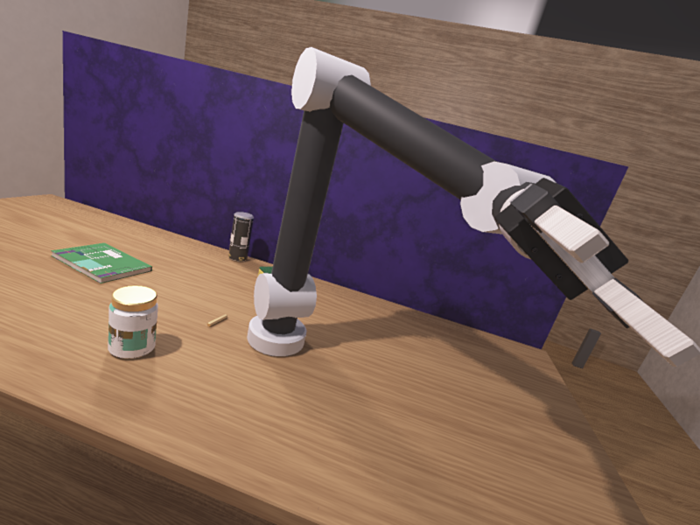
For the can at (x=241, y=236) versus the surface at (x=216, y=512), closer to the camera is the can at (x=241, y=236).
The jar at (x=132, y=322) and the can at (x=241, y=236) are 49 centimeters apart.
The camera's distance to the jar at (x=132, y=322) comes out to 53 centimeters.
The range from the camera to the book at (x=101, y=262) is 80 centimeters.
